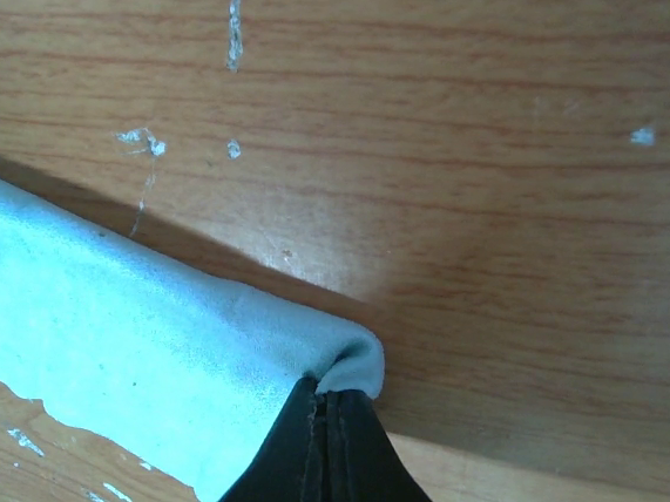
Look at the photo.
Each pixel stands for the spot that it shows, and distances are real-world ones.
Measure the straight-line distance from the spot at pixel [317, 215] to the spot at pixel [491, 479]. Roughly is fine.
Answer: About 6 centimeters.
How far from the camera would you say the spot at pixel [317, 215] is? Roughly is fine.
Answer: 8 centimeters from the camera.
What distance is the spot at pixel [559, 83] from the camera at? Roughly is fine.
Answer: It's 7 centimeters away.
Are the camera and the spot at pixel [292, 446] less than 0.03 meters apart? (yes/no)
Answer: no
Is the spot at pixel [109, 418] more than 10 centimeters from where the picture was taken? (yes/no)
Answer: yes
